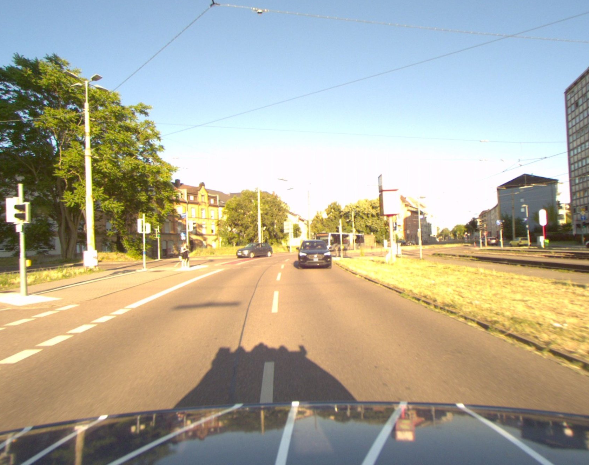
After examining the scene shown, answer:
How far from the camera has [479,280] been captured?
12030 millimetres

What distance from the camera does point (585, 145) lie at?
198 ft

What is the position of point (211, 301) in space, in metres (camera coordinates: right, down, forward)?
(-2.36, 1.96, 9.01)

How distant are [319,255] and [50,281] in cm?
1308

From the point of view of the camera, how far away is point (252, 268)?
19.8m

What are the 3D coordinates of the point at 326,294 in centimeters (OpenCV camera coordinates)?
(100, 196, 991)

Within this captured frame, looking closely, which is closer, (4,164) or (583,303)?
(583,303)

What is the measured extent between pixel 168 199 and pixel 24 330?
29.3 metres

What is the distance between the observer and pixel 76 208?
1193 inches

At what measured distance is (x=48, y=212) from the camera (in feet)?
90.8

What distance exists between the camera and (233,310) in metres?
7.93

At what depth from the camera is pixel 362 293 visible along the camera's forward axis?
9949 mm

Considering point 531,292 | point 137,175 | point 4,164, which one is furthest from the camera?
point 137,175

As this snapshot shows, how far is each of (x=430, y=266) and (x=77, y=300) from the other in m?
16.9

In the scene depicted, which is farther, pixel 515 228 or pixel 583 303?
pixel 515 228

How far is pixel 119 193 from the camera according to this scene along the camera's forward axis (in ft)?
108

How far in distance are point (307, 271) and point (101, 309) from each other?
437 inches

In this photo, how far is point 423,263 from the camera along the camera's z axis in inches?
806

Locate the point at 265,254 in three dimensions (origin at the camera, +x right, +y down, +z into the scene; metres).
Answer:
(-3.15, 2.37, 34.13)

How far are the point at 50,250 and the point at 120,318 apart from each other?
128ft

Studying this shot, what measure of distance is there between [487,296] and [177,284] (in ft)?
35.3

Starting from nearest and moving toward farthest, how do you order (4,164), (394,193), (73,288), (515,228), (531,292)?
(531,292), (73,288), (394,193), (4,164), (515,228)

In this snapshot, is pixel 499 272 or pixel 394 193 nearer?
pixel 499 272
